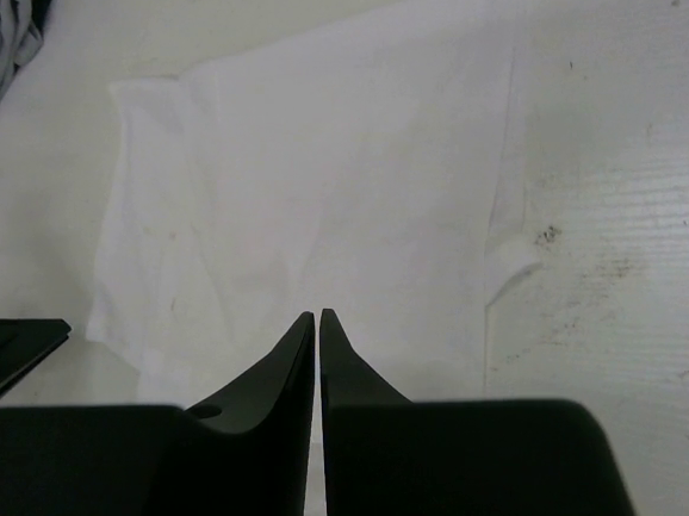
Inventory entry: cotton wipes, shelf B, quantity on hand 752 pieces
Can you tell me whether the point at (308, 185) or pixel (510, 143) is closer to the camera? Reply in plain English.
In the comparison between the point at (308, 185) and pixel (510, 143), the closer to the camera is pixel (510, 143).
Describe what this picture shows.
A thin white cloth or sheet lies on a scuffed whitish surface, with black gripper jaws in the foreground and a bit of grey fabric in the top left corner.
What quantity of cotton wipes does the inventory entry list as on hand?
The entry lists 752 pieces on hand.
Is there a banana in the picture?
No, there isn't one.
